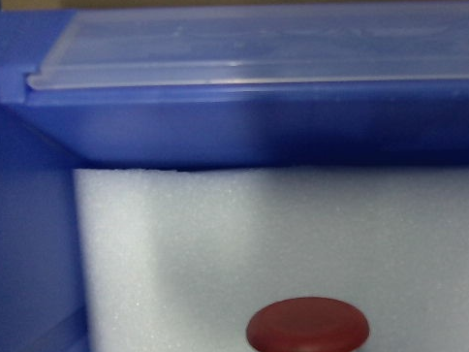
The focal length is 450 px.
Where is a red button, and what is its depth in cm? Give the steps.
Location: (308, 333)
Edges: (246, 333), (368, 333)
Apparent size = 368 − 246 = 122 px
True size ≈ 3.8 cm
Depth = focal length × true size ÷ apparent size = 450 × 3.8 ÷ 122 = 14.0 cm
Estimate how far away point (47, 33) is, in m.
0.134
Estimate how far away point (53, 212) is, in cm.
15.2
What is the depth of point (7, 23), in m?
0.136
